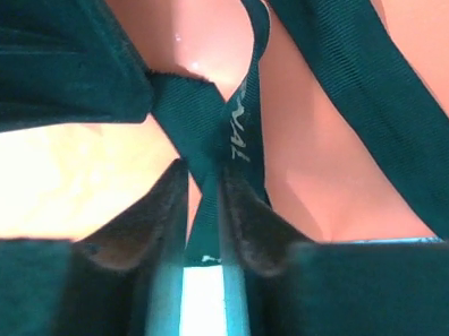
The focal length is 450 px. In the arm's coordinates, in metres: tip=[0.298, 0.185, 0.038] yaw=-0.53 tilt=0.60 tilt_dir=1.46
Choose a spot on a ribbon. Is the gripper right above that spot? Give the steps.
Ribbon: pixel (341, 36)
Where the gripper would land: (212, 155)
Offset right in the picture ≈ 0.040 m
Offset up in the picture ≈ 0.044 m
Picture right, in the arm's axes = (cos(yaw), sin(yaw)) = (cos(-0.53), sin(-0.53)) = (0.863, -0.506)
Picture up, in the arm's axes = (-sin(yaw), cos(yaw)) = (0.506, 0.863)
Move = offset right * picture right + offset up * picture up = 0.040 * (0.863, -0.506) + 0.044 * (0.506, 0.863) = (0.057, 0.018) m
New position = tip + move = (0.298, 0.185) + (0.057, 0.018) = (0.355, 0.203) m
Distance to move = sqrt(0.057^2 + 0.018^2) = 0.060 m
Lined up (within 0.02 m)? 0.060 >= 0.02, so no
